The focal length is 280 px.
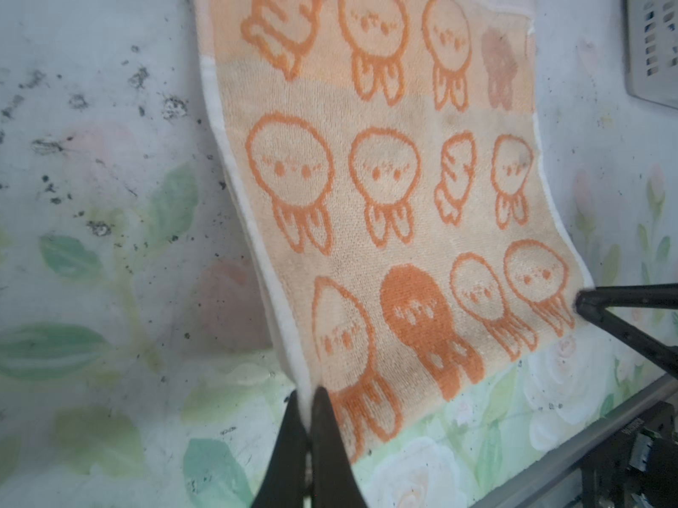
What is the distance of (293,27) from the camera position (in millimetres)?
138

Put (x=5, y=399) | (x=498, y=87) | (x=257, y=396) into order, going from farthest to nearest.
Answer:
(x=498, y=87), (x=257, y=396), (x=5, y=399)

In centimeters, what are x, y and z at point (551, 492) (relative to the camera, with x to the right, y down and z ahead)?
(18.1, 19.1, 27.4)

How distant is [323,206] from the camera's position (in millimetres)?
144

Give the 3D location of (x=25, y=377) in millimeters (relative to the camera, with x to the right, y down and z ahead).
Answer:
(-113, 42, 93)

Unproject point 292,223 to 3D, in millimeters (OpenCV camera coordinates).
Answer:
(-23, -14, 134)

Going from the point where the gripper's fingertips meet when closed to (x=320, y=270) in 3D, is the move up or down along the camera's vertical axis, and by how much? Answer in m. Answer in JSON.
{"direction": "up", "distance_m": 0.040}

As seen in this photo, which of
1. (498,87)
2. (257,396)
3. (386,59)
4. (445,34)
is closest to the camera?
(257,396)

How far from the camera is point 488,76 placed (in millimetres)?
213

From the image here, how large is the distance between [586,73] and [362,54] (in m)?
0.28

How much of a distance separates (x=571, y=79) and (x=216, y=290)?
0.36 metres

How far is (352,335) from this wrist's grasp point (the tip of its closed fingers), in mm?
49

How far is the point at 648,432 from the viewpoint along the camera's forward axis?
0.33 m

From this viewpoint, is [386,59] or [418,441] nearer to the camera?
[386,59]

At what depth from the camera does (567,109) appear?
11.19 inches

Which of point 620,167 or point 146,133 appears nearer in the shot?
point 146,133

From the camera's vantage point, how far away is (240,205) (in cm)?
12.0

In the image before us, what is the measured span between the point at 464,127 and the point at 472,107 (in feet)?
0.06

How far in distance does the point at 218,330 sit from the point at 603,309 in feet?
0.84

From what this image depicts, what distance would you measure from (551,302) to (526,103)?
5.63 inches

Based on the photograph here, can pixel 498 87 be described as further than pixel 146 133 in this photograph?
Yes

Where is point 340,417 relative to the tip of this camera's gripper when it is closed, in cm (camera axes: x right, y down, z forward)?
(1.1, 1.2, 2.0)

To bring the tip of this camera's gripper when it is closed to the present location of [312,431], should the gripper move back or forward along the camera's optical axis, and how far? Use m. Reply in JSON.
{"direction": "back", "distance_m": 0.020}

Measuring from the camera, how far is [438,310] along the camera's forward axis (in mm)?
173

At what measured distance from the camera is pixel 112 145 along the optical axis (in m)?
0.10

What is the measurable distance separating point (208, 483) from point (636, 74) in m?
0.52

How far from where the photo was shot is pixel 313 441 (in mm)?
72
